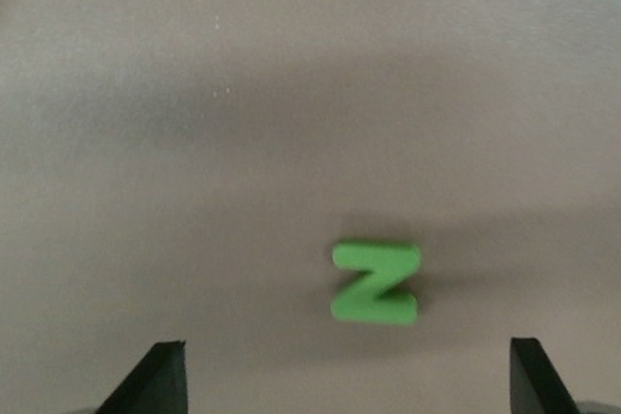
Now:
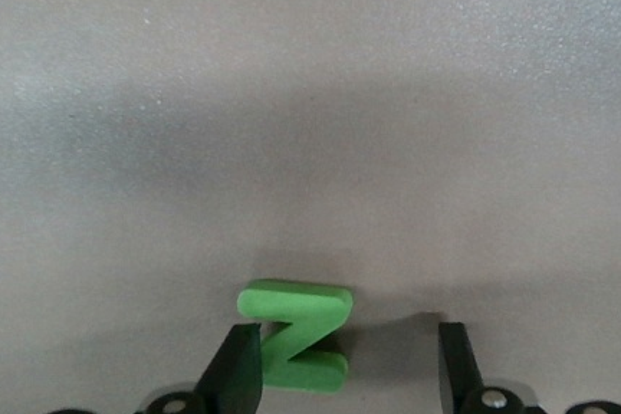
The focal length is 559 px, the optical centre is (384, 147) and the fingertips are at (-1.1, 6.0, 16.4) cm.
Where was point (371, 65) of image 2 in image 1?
[395, 58]
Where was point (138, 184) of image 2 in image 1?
[215, 155]
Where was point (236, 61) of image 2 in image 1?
[289, 56]
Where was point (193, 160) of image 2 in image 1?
[257, 135]
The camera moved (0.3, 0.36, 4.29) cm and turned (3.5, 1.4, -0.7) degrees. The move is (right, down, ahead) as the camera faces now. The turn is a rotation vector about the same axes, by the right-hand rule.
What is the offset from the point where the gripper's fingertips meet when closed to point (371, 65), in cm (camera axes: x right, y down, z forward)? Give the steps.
Match in image 1: (395, 58)
Lens distortion: small
Corrected for the turn = (395, 58) rotated by (-3.5, -1.4, 0.7) degrees = (382, 93)
Parallax in y = 93 - 65 = 28 px
Pixels from centre = 93 - 147 = -54 px
Depth = (focal length · move down - pixels from centre · move ahead) / parallax = (559 · 0.36 - (-54) · 4.29) / 28 = (201.24 - (-231.66)) / 28 = 432.9 / 28 = 15.5 cm
Right of the camera = (x - centre x) · depth / focal length = (371 - 384) · 15.5 / 559 = -0.4 cm
Down from the camera = (y - centre y) · depth / focal length = (65 - 147) · 15.5 / 559 = -2.3 cm
From the fingertips = (right, down, depth) - fingertips = (-0.4, -2.3, 15.5) - (-1.1, 6.0, 16.4) = (0.7, -8.3, -0.9) cm
Is that point where the fingertips would close? no
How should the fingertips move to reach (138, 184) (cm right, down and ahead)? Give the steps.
Match in image 1: (215, 155)
Lens distortion: small
Corrected for the turn = (215, 155) rotated by (-3.5, -1.4, 0.7) degrees = (199, 187)
Parallax in x = 199 - 138 = 61 px
Pixels from centre = 199 - 384 = -185 px
Depth = (focal length · move right - pixels from centre · move ahead) / parallax = (559 · 0.3 - (-185) · 4.29) / 61 = (167.7 - (-793.65)) / 61 = 961.35 / 61 = 15.8 cm
Right of the camera = (x - centre x) · depth / focal length = (138 - 384) · 15.8 / 559 = -7.0 cm
Down from the camera = (y - centre y) · depth / focal length = (184 - 147) · 15.8 / 559 = 1.0 cm
From the fingertips = (right, down, depth) - fingertips = (-7.0, 1.0, 15.8) - (-1.1, 6.0, 16.4) = (-5.9, -5.0, -0.6) cm
Is that point where the fingertips would close? no
